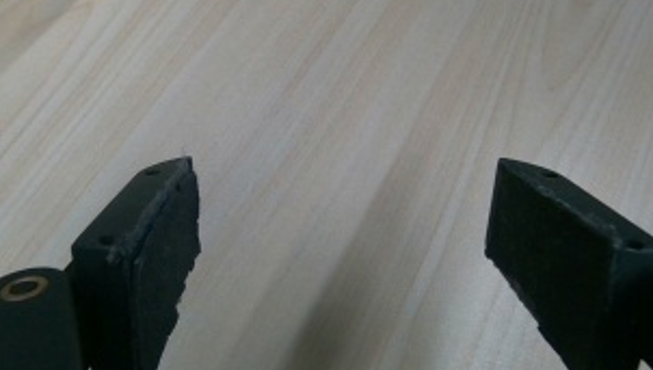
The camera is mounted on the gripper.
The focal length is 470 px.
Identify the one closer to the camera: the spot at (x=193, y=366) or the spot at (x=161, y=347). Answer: the spot at (x=161, y=347)
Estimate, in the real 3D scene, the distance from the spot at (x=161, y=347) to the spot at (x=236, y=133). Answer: approximately 0.092 m
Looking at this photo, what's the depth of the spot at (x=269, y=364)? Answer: approximately 0.136 m
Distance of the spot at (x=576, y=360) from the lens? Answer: approximately 0.079 m
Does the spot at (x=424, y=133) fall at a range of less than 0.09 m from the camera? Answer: nope
